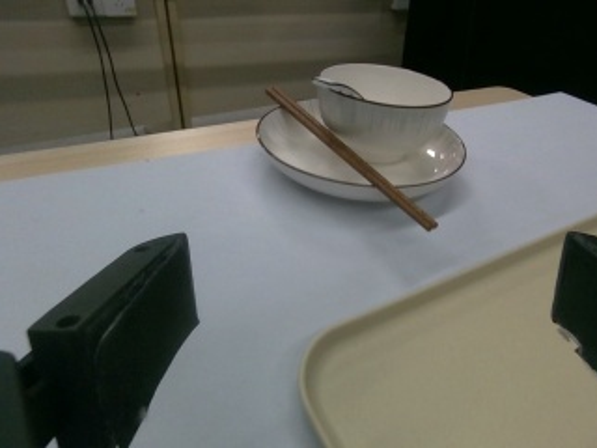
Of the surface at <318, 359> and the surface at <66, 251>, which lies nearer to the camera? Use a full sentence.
For the surface at <318, 359> versus the surface at <66, 251>, closer to the camera is the surface at <318, 359>.
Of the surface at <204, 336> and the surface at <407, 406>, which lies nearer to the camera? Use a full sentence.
For the surface at <204, 336> versus the surface at <407, 406>, closer to the camera is the surface at <407, 406>.
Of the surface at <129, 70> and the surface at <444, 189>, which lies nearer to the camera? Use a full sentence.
For the surface at <129, 70> versus the surface at <444, 189>, closer to the camera is the surface at <444, 189>.
